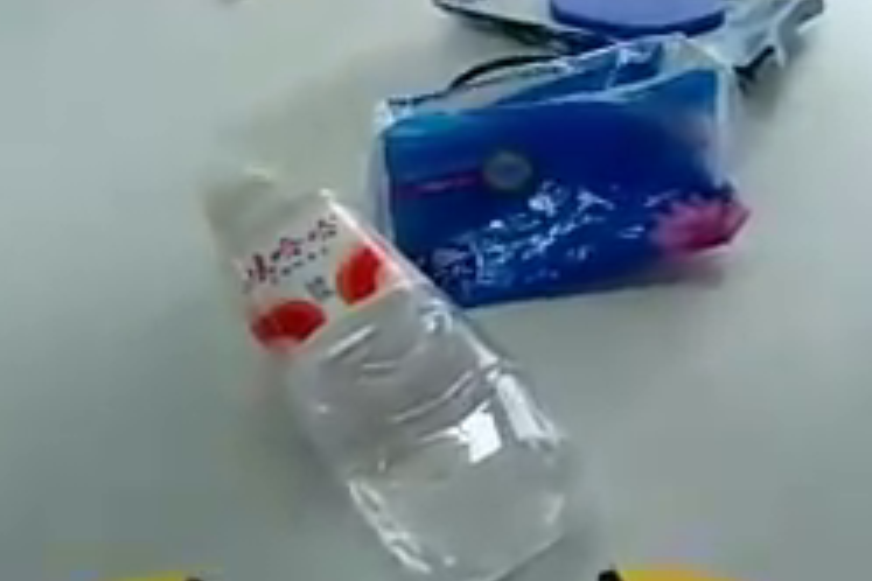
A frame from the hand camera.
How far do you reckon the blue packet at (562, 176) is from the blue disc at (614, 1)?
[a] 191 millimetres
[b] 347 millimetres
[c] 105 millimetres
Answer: a
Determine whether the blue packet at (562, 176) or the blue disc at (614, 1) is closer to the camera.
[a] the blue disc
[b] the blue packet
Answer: b
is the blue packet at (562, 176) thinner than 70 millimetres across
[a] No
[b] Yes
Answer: a
